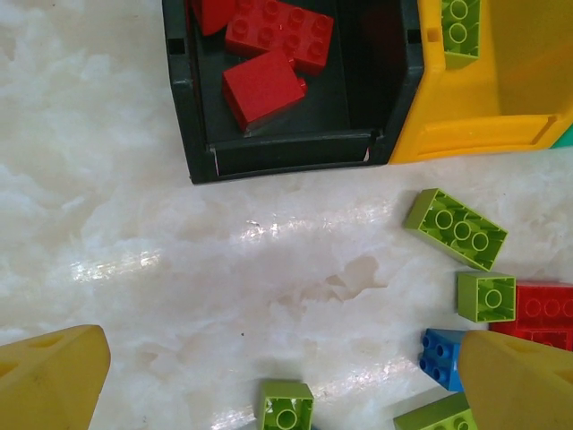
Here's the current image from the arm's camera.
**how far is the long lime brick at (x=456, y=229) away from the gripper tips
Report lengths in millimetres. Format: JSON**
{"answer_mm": 200}

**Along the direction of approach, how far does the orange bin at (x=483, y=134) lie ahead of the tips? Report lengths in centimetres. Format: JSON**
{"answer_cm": 15.3}

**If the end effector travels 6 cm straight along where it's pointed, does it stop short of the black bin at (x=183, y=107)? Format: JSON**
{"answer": true}

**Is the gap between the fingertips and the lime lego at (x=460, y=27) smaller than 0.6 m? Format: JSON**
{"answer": true}

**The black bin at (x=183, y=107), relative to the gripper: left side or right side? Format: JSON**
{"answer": "left"}

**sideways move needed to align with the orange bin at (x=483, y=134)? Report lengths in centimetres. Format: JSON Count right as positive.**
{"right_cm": 12.6}

